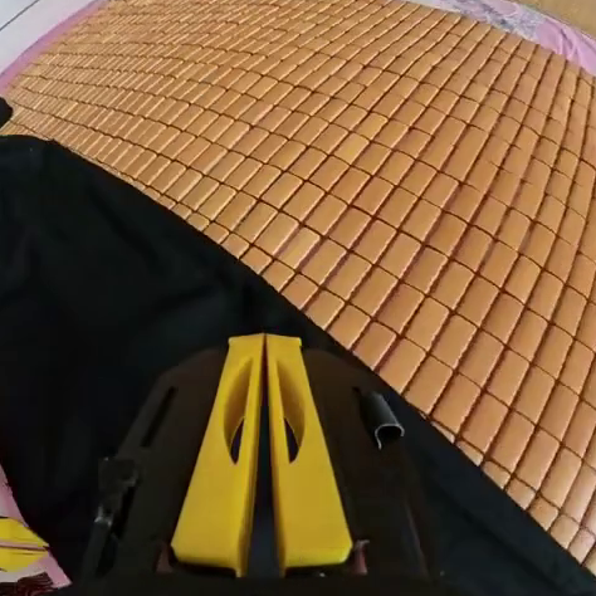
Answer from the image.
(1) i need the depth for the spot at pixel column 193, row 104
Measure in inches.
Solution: 16.5
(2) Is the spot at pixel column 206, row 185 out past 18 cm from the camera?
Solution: yes
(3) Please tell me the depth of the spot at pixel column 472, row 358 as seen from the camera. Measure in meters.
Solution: 0.259
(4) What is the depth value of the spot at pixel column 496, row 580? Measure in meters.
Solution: 0.181
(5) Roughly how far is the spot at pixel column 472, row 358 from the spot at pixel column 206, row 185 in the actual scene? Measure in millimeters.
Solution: 303
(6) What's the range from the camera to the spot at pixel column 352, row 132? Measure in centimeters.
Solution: 36.7
